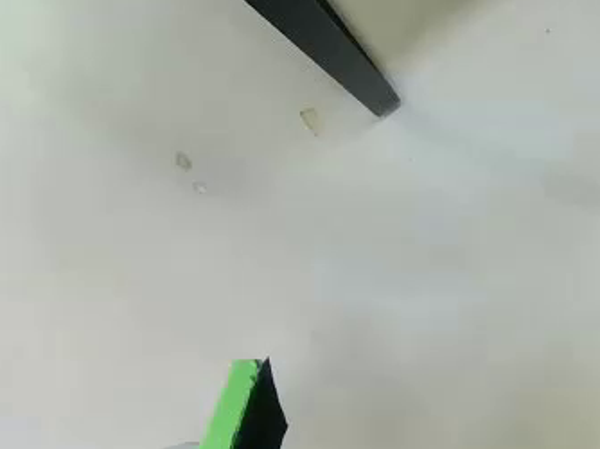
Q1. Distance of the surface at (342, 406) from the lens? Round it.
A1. 25 cm.

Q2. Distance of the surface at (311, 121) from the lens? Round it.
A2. 26 cm.

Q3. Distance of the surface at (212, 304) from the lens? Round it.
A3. 27 cm.

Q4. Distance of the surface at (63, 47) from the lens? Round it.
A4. 31 cm.

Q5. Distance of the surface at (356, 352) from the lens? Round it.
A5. 25 cm.

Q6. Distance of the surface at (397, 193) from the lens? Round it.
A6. 25 cm.

